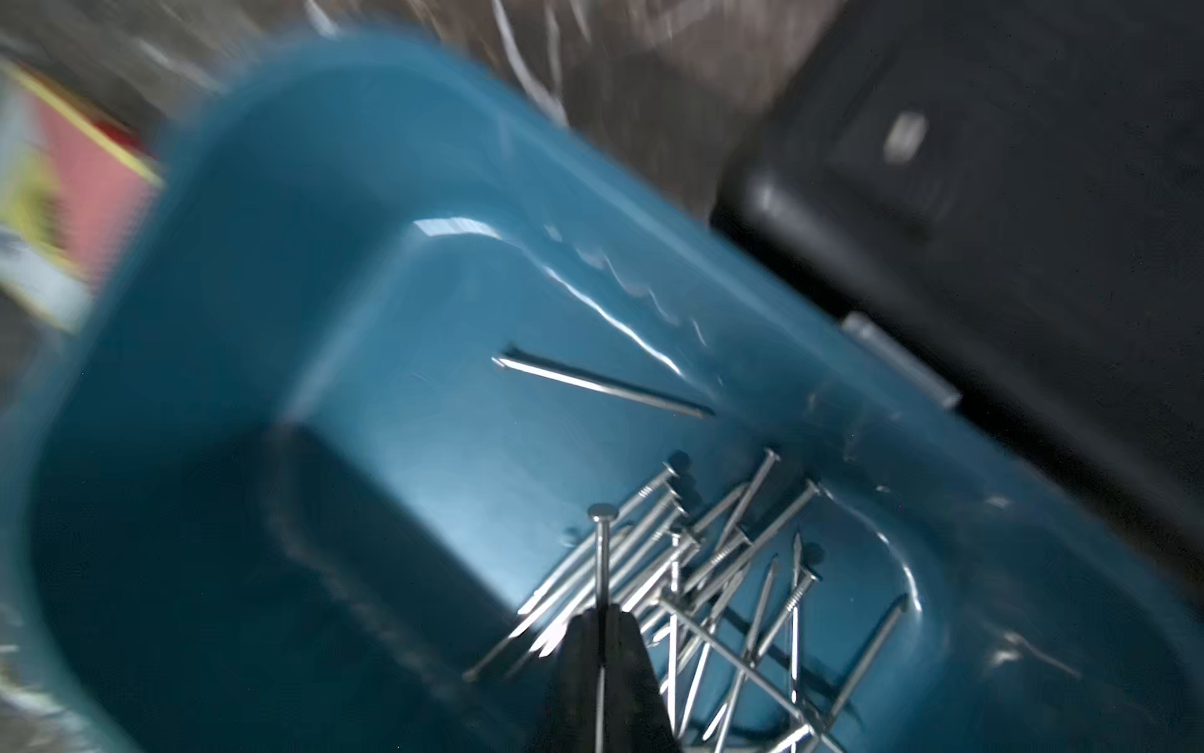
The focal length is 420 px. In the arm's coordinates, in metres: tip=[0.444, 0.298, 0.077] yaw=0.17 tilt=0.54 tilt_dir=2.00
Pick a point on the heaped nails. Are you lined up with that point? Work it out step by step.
Heaped nails: pixel (703, 575)
Spot straight below the gripper: (619, 555)
Gap right in the picture ~ 0.027 m
Gap up in the picture ~ -0.005 m
Picture right, in the arm's axes = (cos(yaw), sin(yaw)) = (cos(0.17), sin(0.17)) = (0.986, 0.169)
Picture up, in the arm's axes = (-sin(yaw), cos(yaw)) = (-0.169, 0.986)
Move = gap right * picture right + gap up * picture up = 0.027 * (0.986, 0.169) + (-0.005) * (-0.169, 0.986) = (0.027, 0.000) m
New position = tip + move = (0.444, 0.298) + (0.027, 0.000) = (0.471, 0.298) m
Distance to move = sqrt(0.027**2 + 0.000**2) = 0.027 m
Lined up (within 0.02 m)? 0.027 >= 0.02, so no
